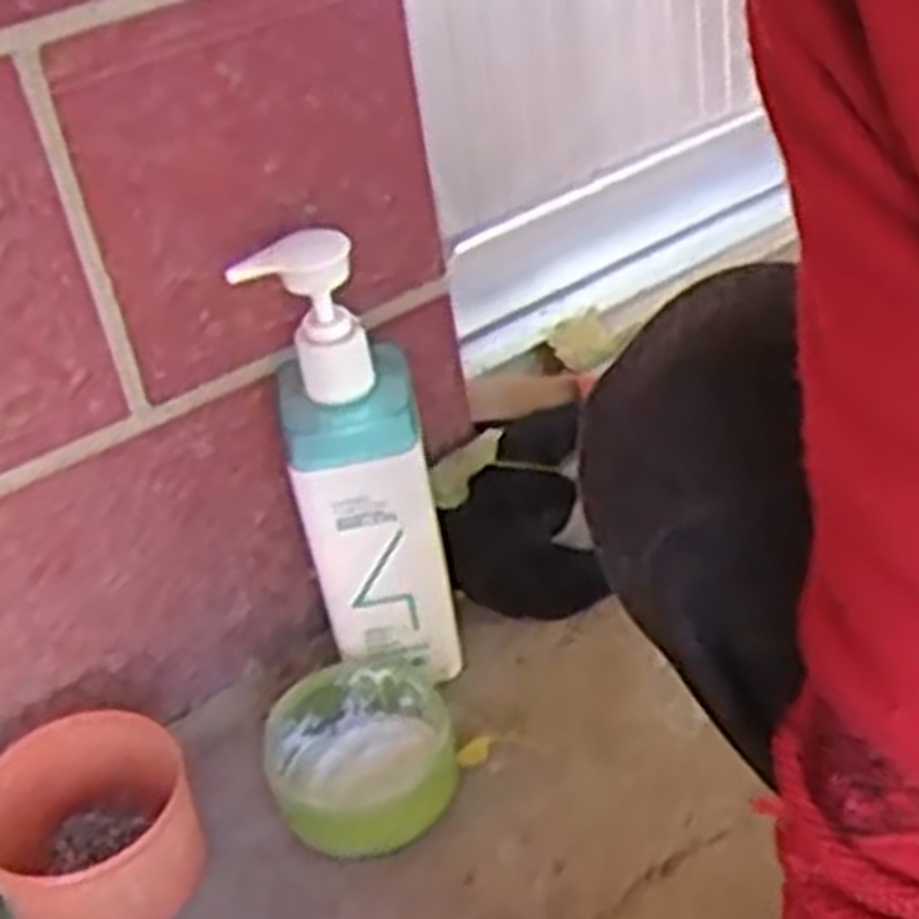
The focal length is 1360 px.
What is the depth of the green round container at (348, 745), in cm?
74.5
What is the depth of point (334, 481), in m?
0.716
